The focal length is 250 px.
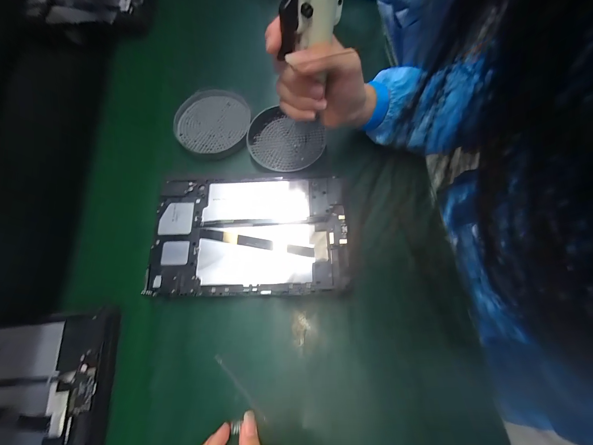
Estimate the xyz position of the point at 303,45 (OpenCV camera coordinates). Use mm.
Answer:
(5, -151, 213)

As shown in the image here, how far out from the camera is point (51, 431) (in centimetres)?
25.3

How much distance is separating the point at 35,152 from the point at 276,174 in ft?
1.584

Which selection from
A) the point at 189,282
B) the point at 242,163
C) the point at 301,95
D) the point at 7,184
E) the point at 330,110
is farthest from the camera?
the point at 7,184

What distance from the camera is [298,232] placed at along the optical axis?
0.310 m

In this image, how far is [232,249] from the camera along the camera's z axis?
307mm

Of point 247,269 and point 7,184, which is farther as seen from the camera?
point 7,184

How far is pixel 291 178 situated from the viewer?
33.4 centimetres

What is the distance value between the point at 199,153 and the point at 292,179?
0.145 m

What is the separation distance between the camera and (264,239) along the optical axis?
0.308 metres

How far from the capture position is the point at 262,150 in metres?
0.363

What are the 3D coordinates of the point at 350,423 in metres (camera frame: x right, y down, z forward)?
(0.062, 0.231, 0.287)

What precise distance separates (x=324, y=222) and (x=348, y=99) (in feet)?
0.455

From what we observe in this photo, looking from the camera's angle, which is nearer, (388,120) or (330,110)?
(330,110)

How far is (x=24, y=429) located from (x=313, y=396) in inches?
11.95

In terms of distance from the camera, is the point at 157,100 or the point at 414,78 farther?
the point at 157,100

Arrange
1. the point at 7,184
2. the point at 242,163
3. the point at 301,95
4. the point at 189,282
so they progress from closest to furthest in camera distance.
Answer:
the point at 301,95, the point at 189,282, the point at 242,163, the point at 7,184

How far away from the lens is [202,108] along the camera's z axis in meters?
0.386

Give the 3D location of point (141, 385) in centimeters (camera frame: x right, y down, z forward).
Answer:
(-19.5, 20.4, 31.4)

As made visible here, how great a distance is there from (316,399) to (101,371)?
24.6cm

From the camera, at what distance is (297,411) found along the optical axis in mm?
284

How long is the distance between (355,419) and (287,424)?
80 millimetres

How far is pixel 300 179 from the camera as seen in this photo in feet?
1.086
